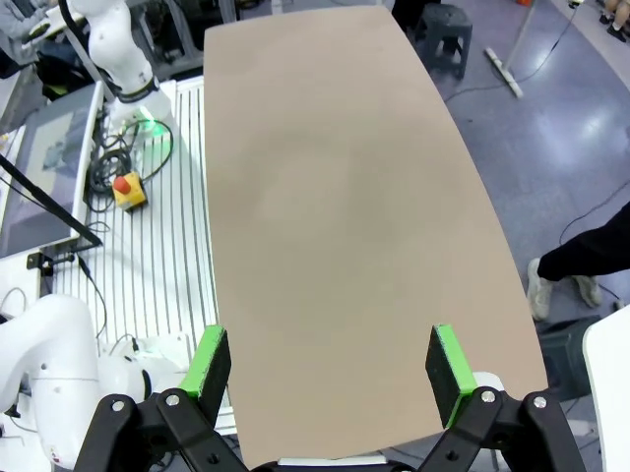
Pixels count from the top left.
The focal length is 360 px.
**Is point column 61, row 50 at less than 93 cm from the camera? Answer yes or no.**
no

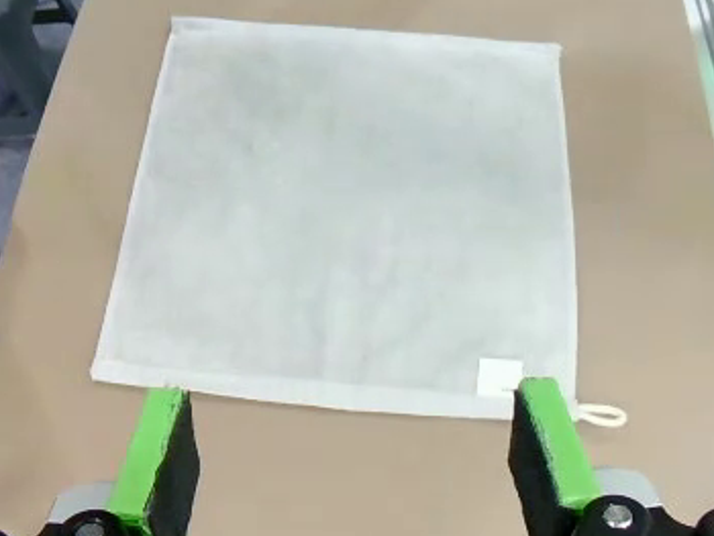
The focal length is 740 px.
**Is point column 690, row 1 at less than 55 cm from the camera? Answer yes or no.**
no

